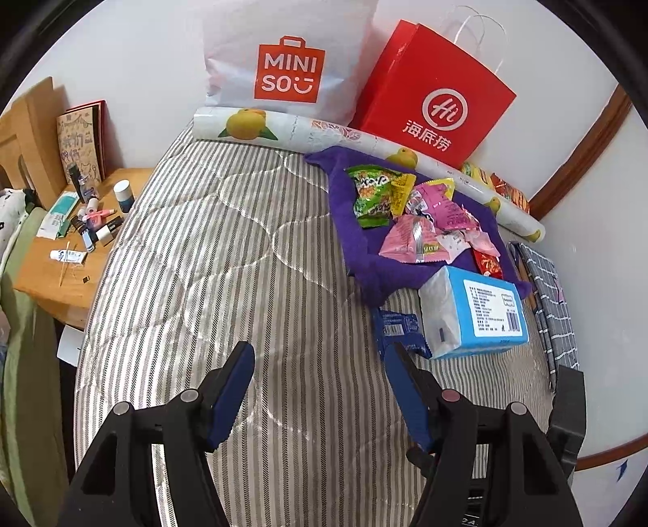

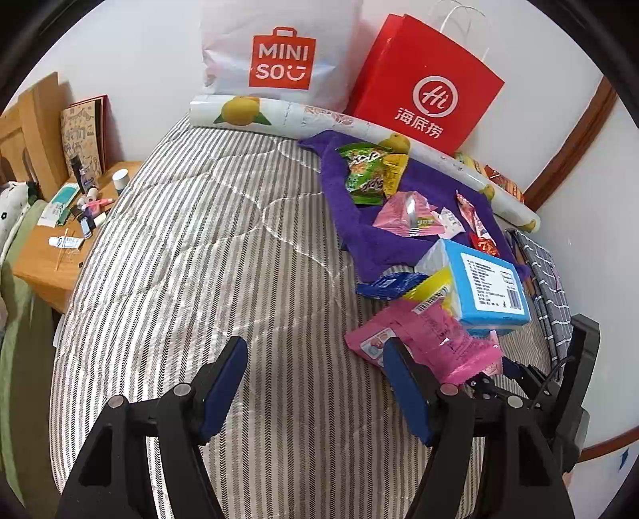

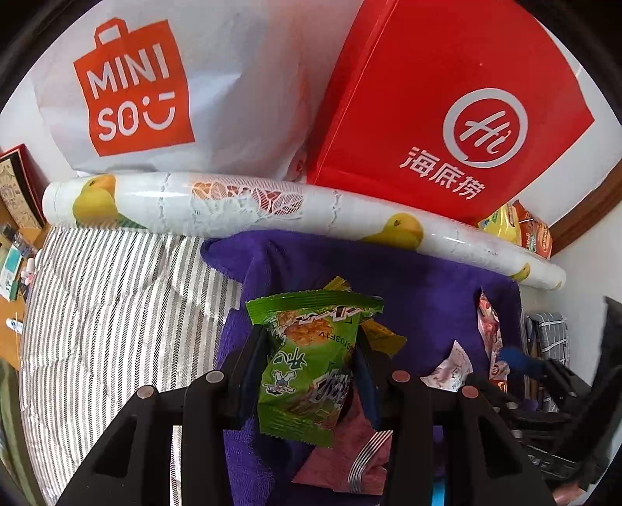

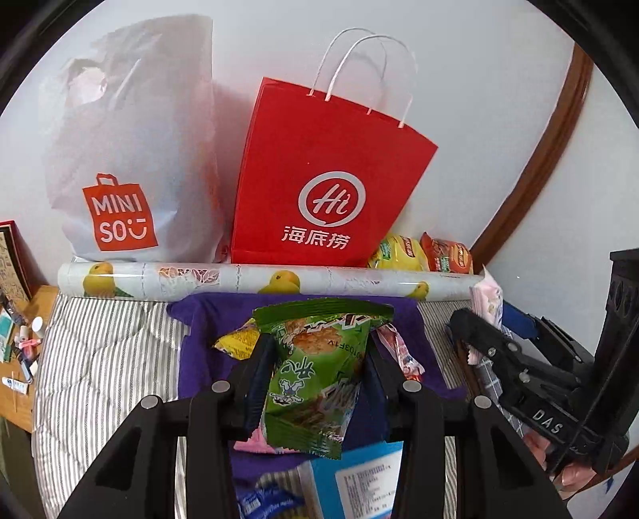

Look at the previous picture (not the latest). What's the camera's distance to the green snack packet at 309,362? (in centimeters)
9.3
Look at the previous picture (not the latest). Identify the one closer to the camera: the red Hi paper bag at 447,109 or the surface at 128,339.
red Hi paper bag at 447,109
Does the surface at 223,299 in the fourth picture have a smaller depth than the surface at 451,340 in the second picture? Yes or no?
No.
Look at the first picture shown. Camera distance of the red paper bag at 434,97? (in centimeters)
31.2
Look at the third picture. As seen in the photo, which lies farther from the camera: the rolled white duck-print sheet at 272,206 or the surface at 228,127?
rolled white duck-print sheet at 272,206
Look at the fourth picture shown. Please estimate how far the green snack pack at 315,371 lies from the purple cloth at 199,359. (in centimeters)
18.9
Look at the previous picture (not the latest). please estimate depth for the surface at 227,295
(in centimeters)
18.1
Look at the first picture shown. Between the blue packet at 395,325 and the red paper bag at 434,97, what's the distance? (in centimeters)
35.9
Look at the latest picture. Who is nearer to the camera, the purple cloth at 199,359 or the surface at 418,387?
surface at 418,387
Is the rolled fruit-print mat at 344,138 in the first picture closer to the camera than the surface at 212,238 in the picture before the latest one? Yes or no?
No.
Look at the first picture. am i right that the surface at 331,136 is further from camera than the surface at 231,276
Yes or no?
Yes.
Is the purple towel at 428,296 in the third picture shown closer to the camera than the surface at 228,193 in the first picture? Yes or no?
Yes.
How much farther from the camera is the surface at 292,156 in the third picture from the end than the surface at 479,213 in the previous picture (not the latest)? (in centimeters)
9.9
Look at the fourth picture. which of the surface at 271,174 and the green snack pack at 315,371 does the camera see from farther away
surface at 271,174
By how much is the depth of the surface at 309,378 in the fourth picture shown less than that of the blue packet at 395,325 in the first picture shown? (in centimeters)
14.6
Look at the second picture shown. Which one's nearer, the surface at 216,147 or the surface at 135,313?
surface at 135,313
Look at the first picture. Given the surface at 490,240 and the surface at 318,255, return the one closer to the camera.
surface at 318,255
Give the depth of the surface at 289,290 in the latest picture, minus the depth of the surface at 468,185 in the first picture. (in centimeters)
-9.3
